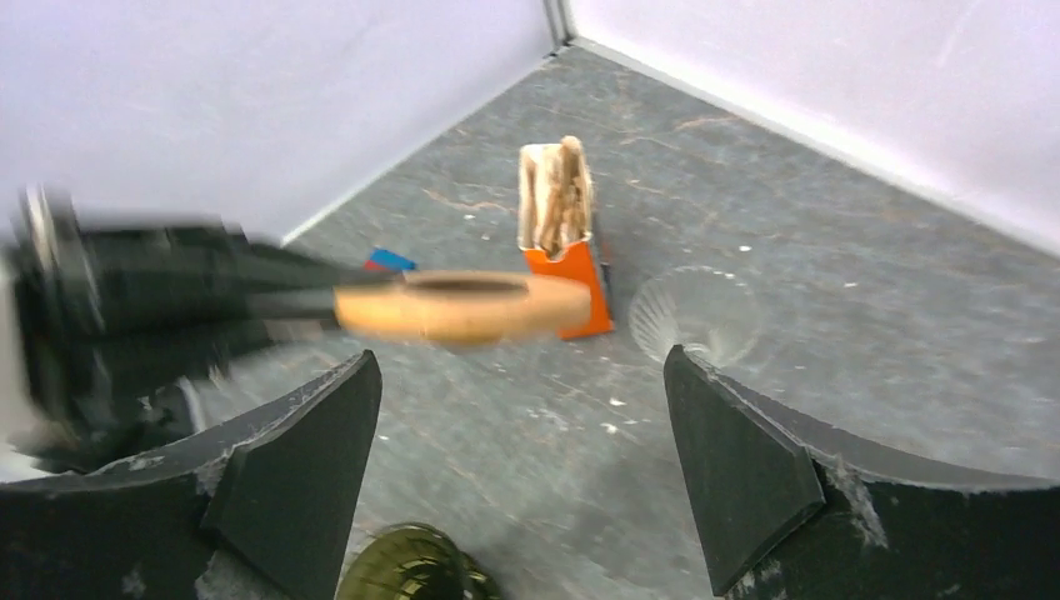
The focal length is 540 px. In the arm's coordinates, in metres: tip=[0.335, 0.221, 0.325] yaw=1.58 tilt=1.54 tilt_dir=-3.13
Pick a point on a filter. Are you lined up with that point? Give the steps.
Filter: at (694, 309)
Going straight down, the gripper lands at: (642, 579)
Gap right in the picture ≈ 0.078 m
Gap up in the picture ≈ 0.226 m
Picture right, in the arm's axes = (cos(yaw), sin(yaw)) = (cos(1.58), sin(1.58)) = (-0.009, 1.000)
Picture up, in the arm's axes = (-sin(yaw), cos(yaw)) = (-1.000, -0.009)
Move = gap right × picture right + gap up × picture up = 0.078 × (-0.009, 1.000) + 0.226 × (-1.000, -0.009) = (-0.227, 0.076) m
Target = tip + move = (0.335, 0.221) + (-0.227, 0.076) = (0.108, 0.297) m
Length of the move = √((-0.227)² + 0.076²) = 0.239 m
Lined up (within 0.02 m)? 0.239 ≥ 0.02, so no
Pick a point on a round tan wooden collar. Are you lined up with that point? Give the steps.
Round tan wooden collar: at (450, 306)
Going straight down, the gripper lands at: (642, 579)
Gap right in the picture ≈ -0.039 m
Gap up in the picture ≈ 0.050 m
Picture right, in the arm's axes = (cos(yaw), sin(yaw)) = (cos(1.58), sin(1.58)) = (-0.009, 1.000)
Picture up, in the arm's axes = (-sin(yaw), cos(yaw)) = (-1.000, -0.009)
Move = gap right × picture right + gap up × picture up = -0.039 × (-0.009, 1.000) + 0.050 × (-1.000, -0.009) = (-0.050, -0.039) m
Target = tip + move = (0.335, 0.221) + (-0.050, -0.039) = (0.285, 0.182) m
Length of the move = √((-0.050)² + (-0.039)²) = 0.063 m
Lined up (within 0.02 m)? 0.063 ≥ 0.02, so no
